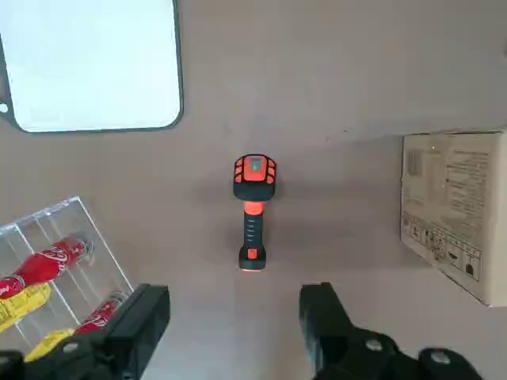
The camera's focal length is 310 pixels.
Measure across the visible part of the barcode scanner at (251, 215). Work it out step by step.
Real span ≈ 19.9 cm
Endpoints: (249, 271), (255, 155)
Apparent span = √((255 − 249)² + (271 − 155)²) = 116 px
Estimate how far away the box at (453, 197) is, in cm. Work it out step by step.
Real span ≈ 19.7 cm
Endpoints: (453, 133), (453, 280)
Apparent span = 280 − 133 = 147 px
Distance = focal length × real span ÷ apparent span = 310 × 19.7 ÷ 147 = 41.5 cm
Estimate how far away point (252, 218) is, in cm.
50.0
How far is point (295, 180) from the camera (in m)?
0.56
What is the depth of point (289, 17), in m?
0.52
